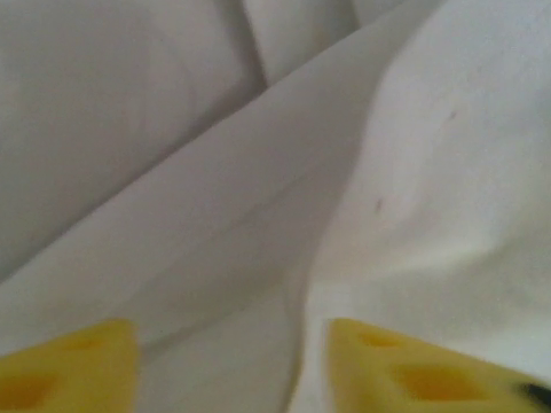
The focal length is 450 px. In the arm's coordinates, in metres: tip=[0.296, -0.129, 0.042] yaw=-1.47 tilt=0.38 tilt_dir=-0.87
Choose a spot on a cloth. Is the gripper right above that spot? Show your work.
Cloth: pixel (234, 244)
Going straight down, the gripper lands at: (210, 307)
Offset right in the picture ≈ 0.006 m
Offset up in the picture ≈ 0.014 m
Picture right, in the arm's axes = (cos(yaw), sin(yaw)) = (cos(-1.47), sin(-1.47)) = (0.101, -0.995)
Picture up, in the arm's axes = (-sin(yaw), cos(yaw)) = (0.995, 0.101)
Move = offset right * picture right + offset up * picture up = 0.006 * (0.101, -0.995) + 0.014 * (0.995, 0.101) = (0.015, -0.005) m
New position = tip + move = (0.296, -0.129) + (0.015, -0.005) = (0.311, -0.134) m
Length of the move = sqrt(0.015^2 + (-0.005)^2) = 0.016 m
Lined up (within 0.02 m)? 0.016 < 0.02, so yes
